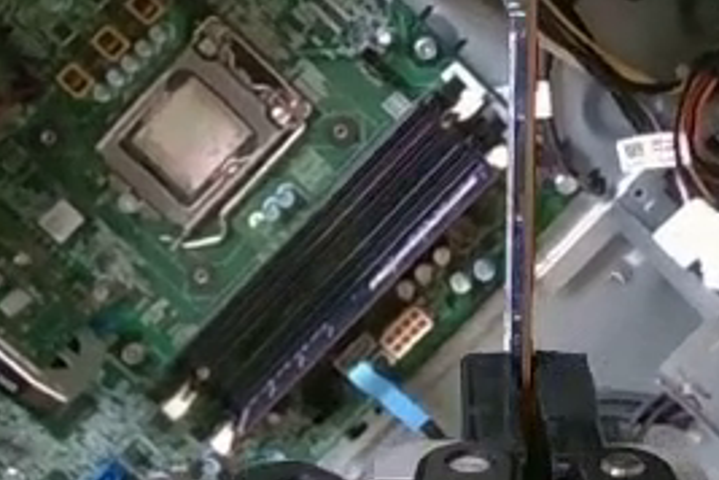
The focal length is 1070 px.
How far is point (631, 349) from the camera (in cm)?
42.2
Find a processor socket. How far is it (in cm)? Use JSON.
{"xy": [219, 117], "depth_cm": 38.4}
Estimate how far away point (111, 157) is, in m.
0.383
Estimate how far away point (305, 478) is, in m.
0.113
